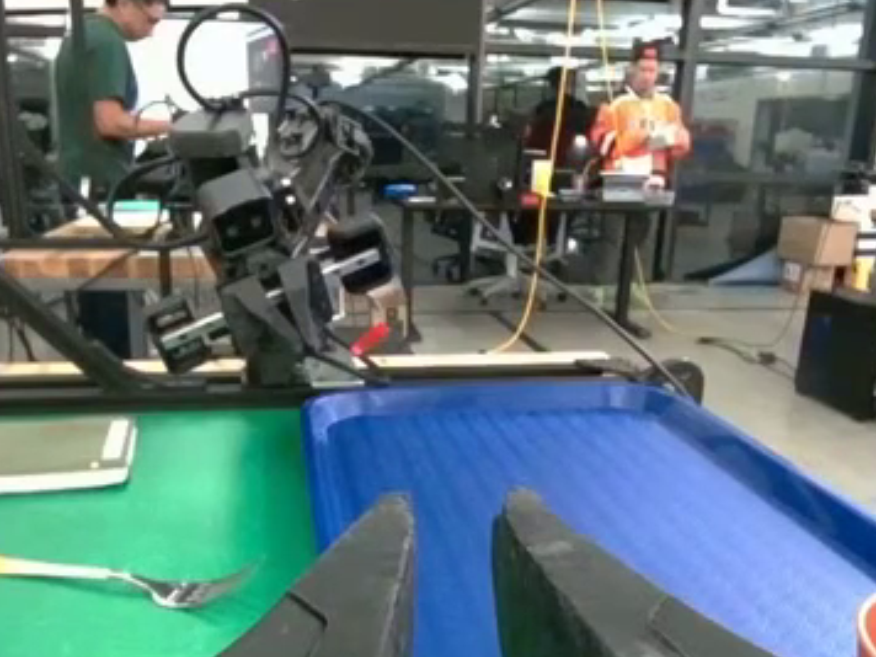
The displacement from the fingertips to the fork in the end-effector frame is 130 millimetres to the left, 201 millimetres down and 280 millimetres forward.
